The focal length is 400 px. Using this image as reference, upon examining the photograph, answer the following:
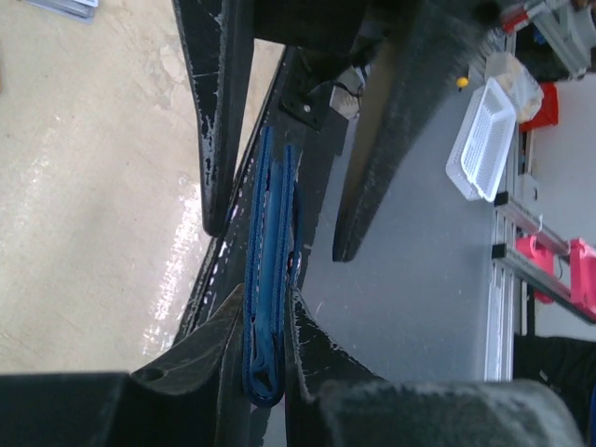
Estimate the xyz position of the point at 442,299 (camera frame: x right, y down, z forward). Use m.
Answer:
(0.228, 0.120, 0.632)

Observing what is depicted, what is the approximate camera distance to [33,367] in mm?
314

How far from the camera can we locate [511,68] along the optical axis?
2.731 feet

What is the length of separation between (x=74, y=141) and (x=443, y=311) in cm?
55.2

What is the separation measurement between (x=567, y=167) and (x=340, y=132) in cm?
248.4

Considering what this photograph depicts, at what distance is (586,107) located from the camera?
2543mm

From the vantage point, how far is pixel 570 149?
2.506 m

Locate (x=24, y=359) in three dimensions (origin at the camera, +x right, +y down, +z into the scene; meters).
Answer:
(-0.219, 0.109, 0.312)

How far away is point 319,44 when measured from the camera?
0.152m

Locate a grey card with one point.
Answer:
[67, 8]

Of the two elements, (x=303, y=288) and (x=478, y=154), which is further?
(x=478, y=154)

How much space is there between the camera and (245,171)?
47.1 cm

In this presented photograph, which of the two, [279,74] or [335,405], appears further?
[279,74]

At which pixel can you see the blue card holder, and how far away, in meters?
(269,234), 0.111 meters

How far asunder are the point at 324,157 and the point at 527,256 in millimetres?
507

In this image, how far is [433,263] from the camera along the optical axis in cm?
63.9

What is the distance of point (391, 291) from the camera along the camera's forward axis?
568 millimetres

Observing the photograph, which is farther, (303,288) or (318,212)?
(318,212)

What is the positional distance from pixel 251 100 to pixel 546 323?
2246mm
